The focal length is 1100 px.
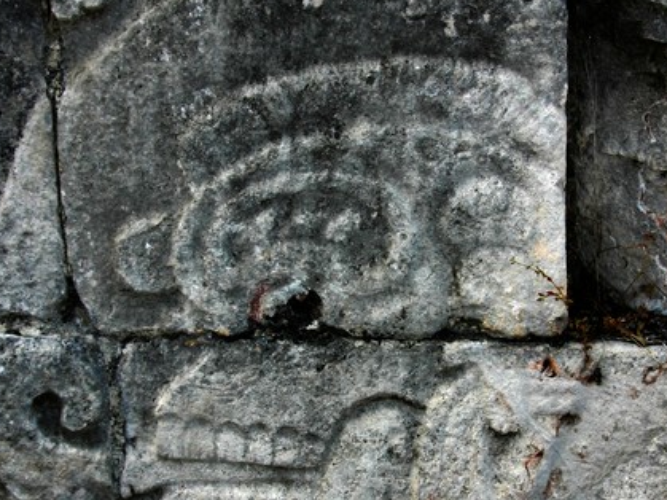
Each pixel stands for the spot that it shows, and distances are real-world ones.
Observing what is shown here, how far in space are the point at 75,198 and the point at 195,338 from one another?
1.31ft

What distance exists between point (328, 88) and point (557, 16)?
0.51 meters

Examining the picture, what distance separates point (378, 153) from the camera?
2406mm

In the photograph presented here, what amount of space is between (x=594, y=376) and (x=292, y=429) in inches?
27.3

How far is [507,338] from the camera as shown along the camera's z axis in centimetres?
245

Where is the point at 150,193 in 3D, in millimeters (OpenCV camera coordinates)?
(-397, -122, 2424)

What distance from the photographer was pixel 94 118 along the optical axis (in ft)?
7.90

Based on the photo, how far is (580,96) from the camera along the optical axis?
2.58 m

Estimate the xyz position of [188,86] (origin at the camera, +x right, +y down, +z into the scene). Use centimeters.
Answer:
(-31, -35, 239)

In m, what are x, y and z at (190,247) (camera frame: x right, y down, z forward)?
(-0.31, 0.00, 2.43)

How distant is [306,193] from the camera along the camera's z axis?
2417 millimetres

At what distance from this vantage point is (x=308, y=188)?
2.41 meters

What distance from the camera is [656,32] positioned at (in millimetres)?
2457

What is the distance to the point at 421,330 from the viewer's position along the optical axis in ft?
8.05

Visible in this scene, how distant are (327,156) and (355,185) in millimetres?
88

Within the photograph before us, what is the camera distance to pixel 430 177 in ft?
7.93

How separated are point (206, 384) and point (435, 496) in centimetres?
58

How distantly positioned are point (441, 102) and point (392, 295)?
43cm
